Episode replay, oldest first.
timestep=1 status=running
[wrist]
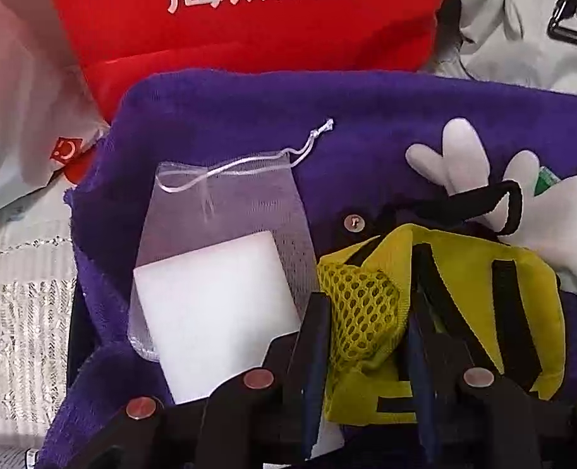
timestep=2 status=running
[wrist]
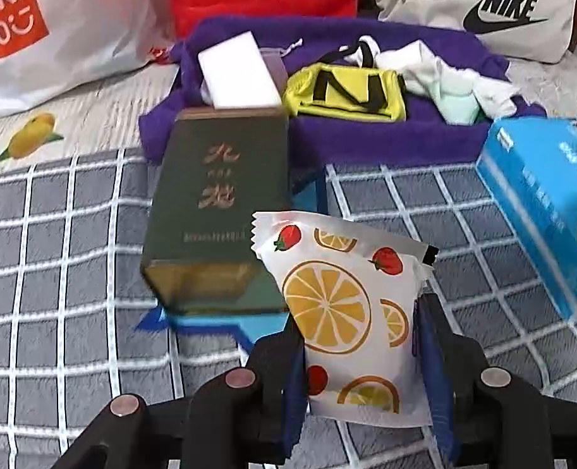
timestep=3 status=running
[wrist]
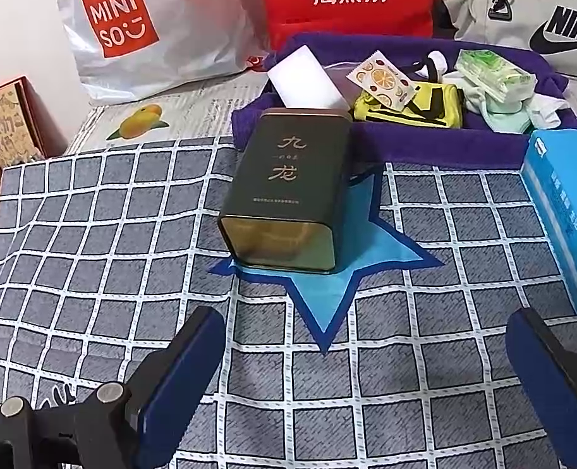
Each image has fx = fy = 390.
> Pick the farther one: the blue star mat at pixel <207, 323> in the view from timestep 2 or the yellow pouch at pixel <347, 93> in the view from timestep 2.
yellow pouch
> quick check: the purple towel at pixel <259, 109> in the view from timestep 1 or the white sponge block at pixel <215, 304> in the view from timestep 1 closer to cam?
white sponge block
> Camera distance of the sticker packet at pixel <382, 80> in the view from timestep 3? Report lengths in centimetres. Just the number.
35.7
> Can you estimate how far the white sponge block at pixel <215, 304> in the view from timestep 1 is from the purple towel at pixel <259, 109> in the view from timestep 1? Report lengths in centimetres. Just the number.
12.9
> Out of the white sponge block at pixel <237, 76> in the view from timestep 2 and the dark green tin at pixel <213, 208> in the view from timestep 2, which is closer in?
dark green tin
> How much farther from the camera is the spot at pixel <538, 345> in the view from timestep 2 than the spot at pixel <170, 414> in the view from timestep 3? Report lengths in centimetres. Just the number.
12.0
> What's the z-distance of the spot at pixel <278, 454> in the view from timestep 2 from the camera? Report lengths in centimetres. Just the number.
7.1
